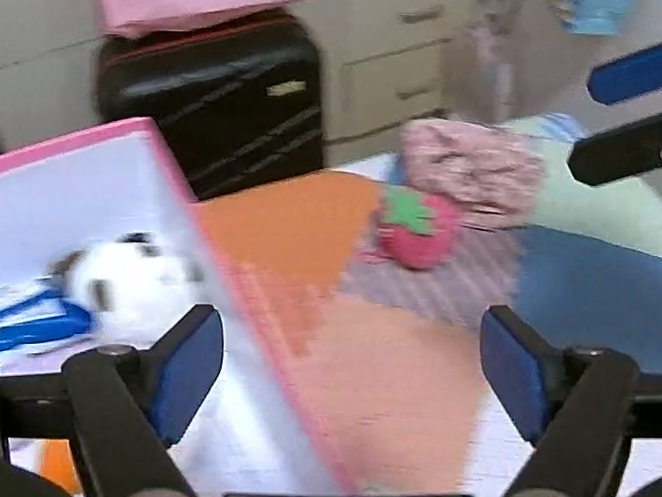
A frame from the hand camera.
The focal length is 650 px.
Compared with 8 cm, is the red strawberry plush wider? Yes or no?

no

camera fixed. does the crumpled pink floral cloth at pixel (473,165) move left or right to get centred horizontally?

left

